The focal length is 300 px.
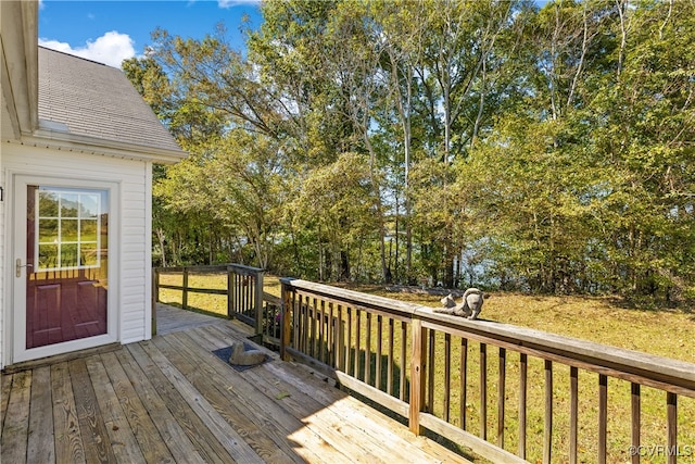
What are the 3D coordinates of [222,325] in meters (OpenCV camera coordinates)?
(-1.75, 1.30, 4.25)

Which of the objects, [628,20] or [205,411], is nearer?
[205,411]

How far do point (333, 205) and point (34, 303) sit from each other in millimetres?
5866

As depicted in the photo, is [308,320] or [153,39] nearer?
[308,320]

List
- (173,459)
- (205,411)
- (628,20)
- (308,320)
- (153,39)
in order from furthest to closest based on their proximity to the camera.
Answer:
(153,39) > (628,20) > (308,320) > (205,411) > (173,459)

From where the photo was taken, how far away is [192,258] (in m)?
13.1

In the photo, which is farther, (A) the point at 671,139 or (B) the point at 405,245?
(B) the point at 405,245

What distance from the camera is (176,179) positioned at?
9.81 metres

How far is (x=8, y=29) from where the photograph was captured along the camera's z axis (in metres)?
1.23

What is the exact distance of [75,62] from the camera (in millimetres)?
4570

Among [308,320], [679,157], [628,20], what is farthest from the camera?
[628,20]

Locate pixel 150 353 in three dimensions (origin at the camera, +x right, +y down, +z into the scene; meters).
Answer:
(-2.12, 1.31, 3.28)

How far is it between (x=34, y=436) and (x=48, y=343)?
5.04ft

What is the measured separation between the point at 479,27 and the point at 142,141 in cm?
982

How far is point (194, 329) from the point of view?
407cm

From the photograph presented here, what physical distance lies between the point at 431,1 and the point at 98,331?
398 inches

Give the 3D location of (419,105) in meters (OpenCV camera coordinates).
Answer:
(2.65, -4.62, 11.16)

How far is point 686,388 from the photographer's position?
111cm

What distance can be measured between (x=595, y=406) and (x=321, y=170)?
6.85 metres

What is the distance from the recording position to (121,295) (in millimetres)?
3451

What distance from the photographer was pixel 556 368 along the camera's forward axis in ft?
12.4

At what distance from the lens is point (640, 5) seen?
7.05 m

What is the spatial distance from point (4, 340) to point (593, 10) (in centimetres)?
1266
